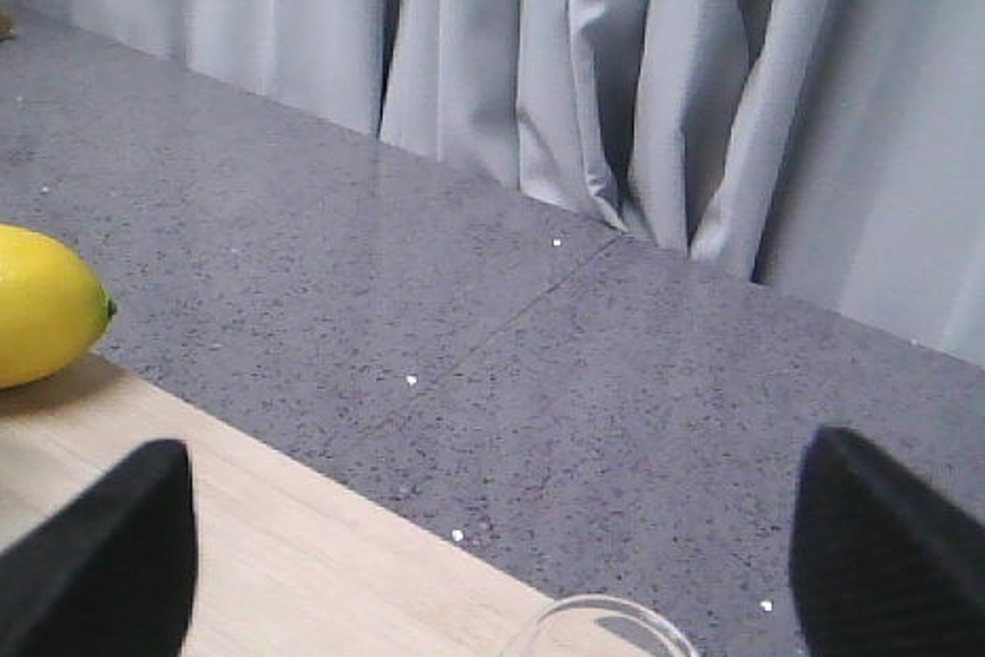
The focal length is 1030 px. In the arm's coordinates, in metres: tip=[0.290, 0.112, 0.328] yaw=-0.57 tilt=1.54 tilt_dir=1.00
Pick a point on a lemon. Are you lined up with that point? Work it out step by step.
Lemon: at (7, 301)
Going straight down, the gripper lands: below the picture
Gap right in the picture ≈ -0.168 m
Gap up in the picture ≈ 0.246 m
Picture right, in the arm's axes = (cos(yaw), sin(yaw)) = (cos(-0.57), sin(-0.57)) = (0.842, -0.540)
Picture up, in the arm's axes = (-sin(yaw), cos(yaw)) = (0.540, 0.842)
Move = gap right × picture right + gap up × picture up = -0.168 × (0.842, -0.540) + 0.246 × (0.540, 0.842) = (-0.009, 0.298) m
New position = tip + move = (0.290, 0.112) + (-0.009, 0.298) = (0.281, 0.410) m
Length of the move = √((-0.009)² + 0.298²) = 0.298 m
Lined up (within 0.02 m)? 0.298 ≥ 0.02, so no
